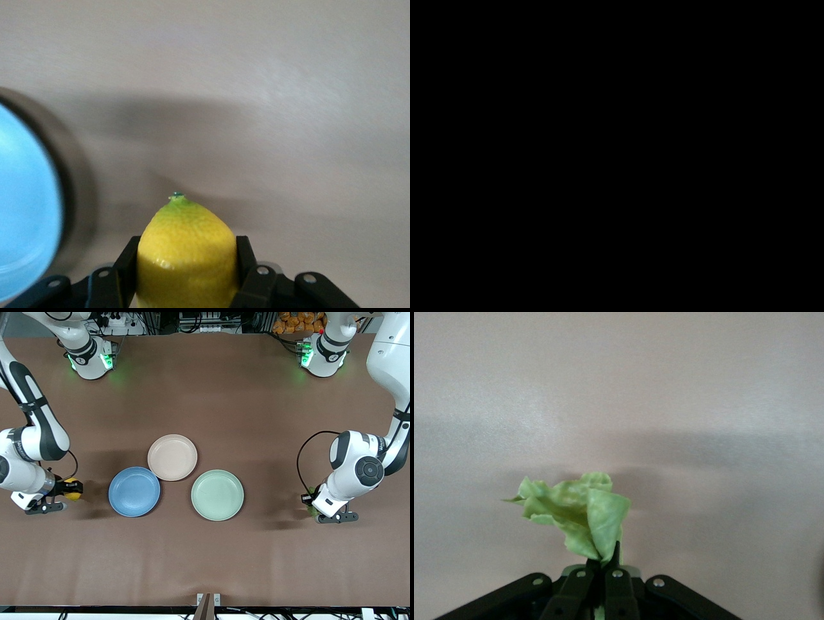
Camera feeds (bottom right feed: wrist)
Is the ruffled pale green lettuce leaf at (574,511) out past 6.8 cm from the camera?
Yes.
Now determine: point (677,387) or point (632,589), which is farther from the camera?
Point (677,387).
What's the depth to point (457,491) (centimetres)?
21.9 cm.
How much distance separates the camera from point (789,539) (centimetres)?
24.0 cm.
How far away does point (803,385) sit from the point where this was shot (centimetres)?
22.0 cm.
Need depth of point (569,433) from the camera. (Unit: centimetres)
21.7 cm.
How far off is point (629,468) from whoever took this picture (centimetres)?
22.3 cm.
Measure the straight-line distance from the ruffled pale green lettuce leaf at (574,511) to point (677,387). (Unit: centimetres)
14.1 cm.
